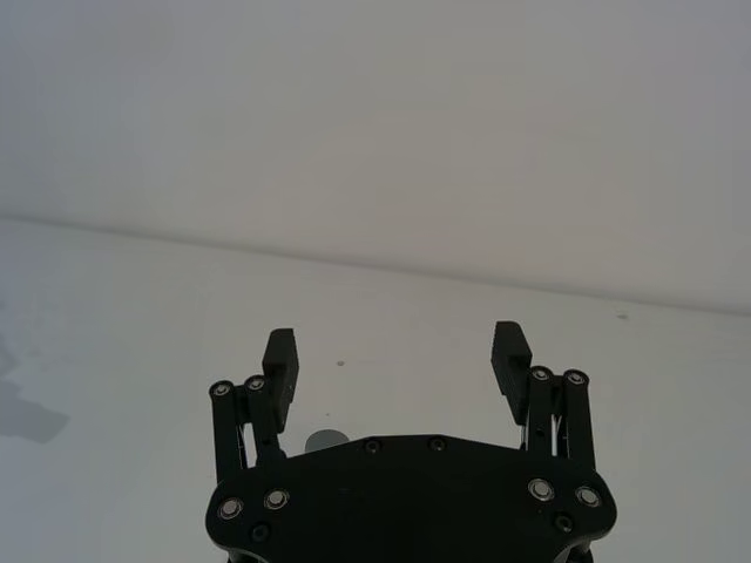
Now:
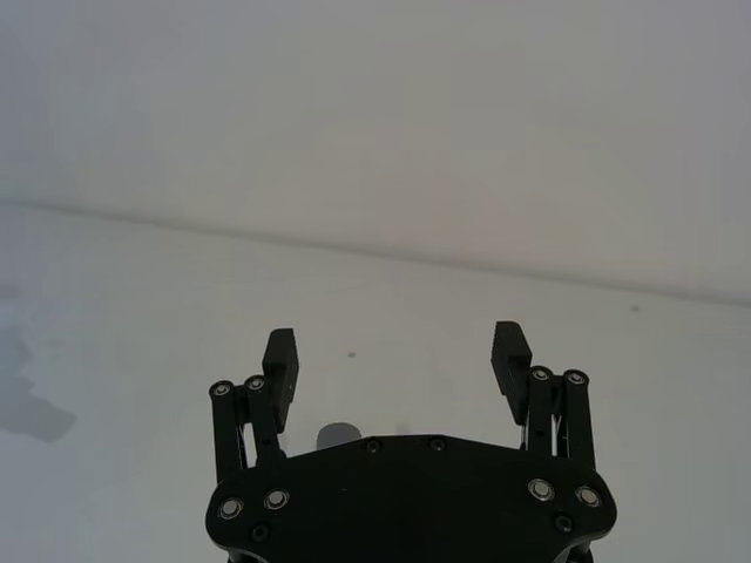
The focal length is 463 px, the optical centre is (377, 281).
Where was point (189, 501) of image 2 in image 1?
[184, 504]
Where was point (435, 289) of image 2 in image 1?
[432, 297]
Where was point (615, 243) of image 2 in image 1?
[608, 253]
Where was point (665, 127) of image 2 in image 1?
[656, 139]
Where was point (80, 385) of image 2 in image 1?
[74, 388]
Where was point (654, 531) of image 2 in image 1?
[651, 535]
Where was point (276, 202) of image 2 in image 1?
[274, 211]
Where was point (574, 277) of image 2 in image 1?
[568, 287]
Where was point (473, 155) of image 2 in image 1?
[469, 165]
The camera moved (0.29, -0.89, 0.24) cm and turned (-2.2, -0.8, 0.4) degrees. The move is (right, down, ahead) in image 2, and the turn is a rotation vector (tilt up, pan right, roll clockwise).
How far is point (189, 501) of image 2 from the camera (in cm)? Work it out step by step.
Match in image 1: (184, 504)
Lens distortion: small
Corrected for the turn = (184, 504) rotated by (2.2, 0.8, -0.4) degrees = (196, 483)
Disparity in y = 483 − 501 = -18 px
Pixels from centre = 483 − 281 = 202 px
Depth = (focal length × move down − pixels from centre × move ahead) / disparity = (463 × (-0.89) − 202 × 0.24) / (-18) = (-412.07 − 48.48) / (-18) = -460.55 / (-18) = 25.6 cm
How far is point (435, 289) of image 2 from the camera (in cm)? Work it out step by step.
Match in image 1: (432, 297)
Lens distortion: small
Corrected for the turn = (432, 297) rotated by (2.2, 0.8, -0.4) degrees = (439, 279)
Disparity in y = 279 − 289 = -10 px
Pixels from centre = 279 − 281 = -2 px
Depth = (focal length × move down − pixels from centre × move ahead) / disparity = (463 × (-0.89) − (-2) × 0.24) / (-10) = (-412.07 − (-0.48)) / (-10) = -411.59 / (-10) = 41.2 cm
